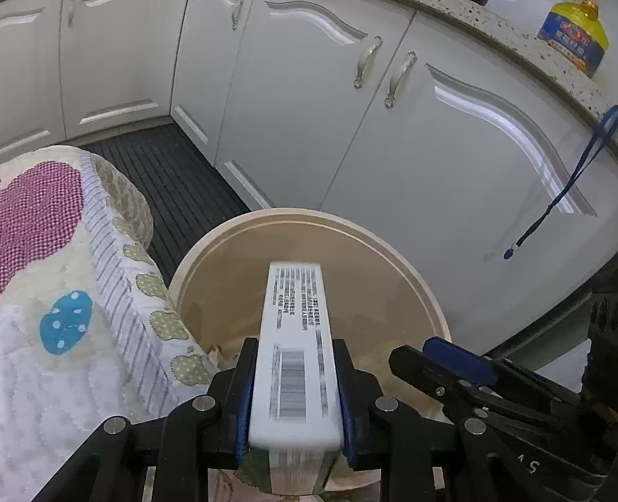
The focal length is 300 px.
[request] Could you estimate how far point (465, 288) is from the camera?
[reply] 44.7 cm
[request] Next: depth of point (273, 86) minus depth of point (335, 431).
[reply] 54.5 cm
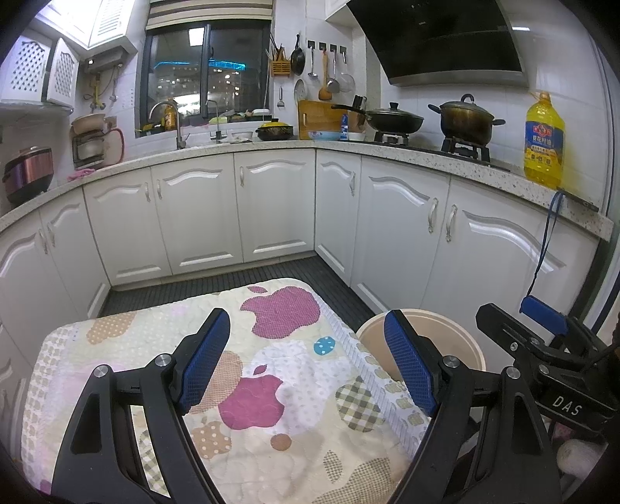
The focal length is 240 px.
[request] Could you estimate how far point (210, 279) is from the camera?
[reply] 135.5 cm
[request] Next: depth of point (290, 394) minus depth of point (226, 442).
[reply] 6.4 cm
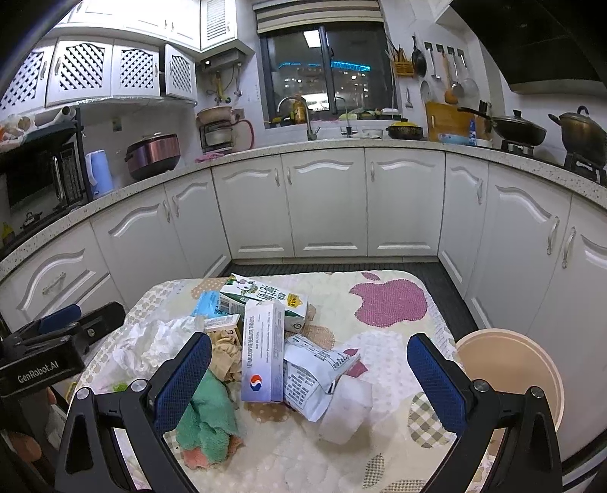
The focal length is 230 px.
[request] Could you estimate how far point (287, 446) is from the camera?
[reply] 18.1 cm
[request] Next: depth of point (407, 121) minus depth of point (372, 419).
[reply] 109.0 cm
